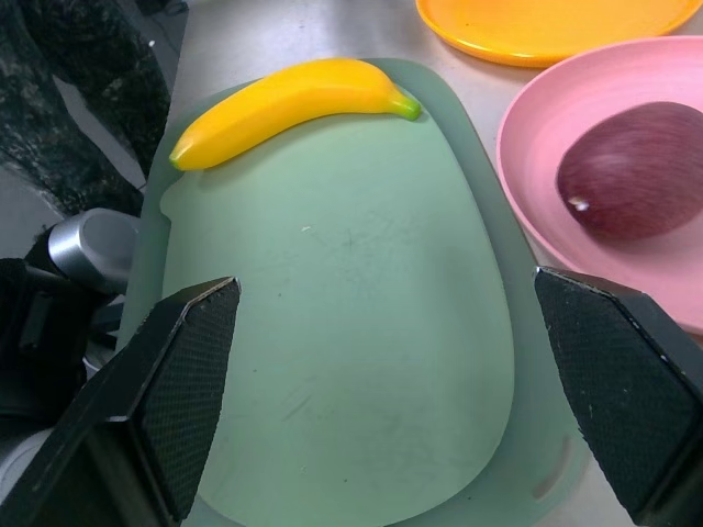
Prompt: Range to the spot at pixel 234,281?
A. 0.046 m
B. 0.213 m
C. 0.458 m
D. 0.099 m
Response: D.

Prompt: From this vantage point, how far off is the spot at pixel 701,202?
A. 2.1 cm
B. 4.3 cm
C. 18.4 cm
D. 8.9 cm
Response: C.

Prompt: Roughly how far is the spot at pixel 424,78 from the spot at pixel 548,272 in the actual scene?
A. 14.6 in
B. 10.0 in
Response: B.

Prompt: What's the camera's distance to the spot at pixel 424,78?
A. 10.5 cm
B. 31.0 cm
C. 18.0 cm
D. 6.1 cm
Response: B.

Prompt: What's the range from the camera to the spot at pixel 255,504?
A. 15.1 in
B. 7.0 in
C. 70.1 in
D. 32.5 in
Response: B.

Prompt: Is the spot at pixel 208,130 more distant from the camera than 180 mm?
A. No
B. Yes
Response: B.

